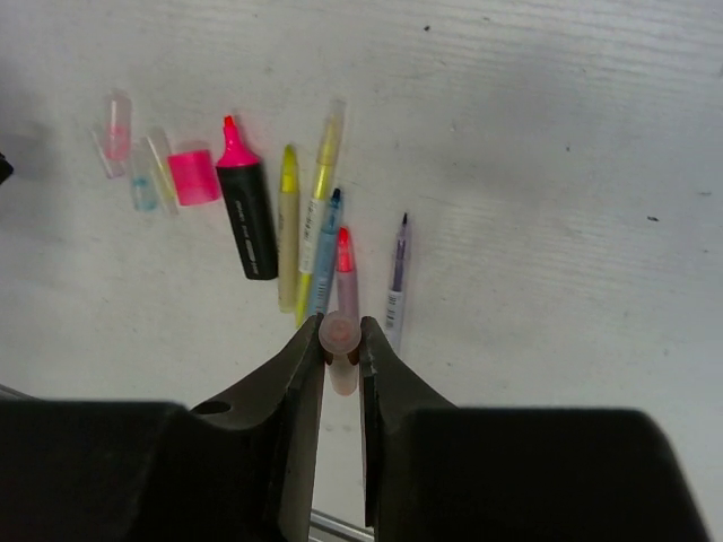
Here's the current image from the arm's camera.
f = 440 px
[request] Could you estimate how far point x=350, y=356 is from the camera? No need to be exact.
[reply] 12 centimeters
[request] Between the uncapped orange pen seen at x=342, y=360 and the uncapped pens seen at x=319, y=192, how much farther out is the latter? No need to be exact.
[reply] 12 centimeters
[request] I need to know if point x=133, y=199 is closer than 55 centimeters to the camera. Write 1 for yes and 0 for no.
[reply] 1
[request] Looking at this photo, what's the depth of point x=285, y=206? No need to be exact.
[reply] 26 centimeters
